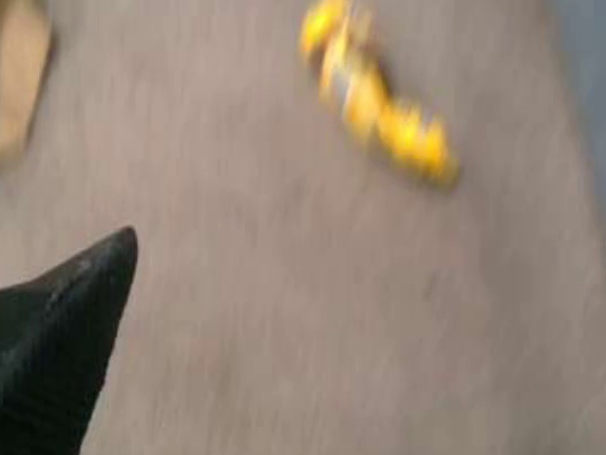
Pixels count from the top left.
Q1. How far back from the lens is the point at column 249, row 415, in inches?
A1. Approximately 15.8 inches.

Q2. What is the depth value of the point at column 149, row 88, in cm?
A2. About 54.5 centimetres from the camera.

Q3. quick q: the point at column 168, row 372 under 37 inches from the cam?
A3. yes

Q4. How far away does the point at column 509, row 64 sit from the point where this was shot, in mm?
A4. Its depth is about 578 millimetres.

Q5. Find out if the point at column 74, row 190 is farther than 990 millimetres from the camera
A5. no

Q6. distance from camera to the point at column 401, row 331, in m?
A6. Approximately 0.433 metres.

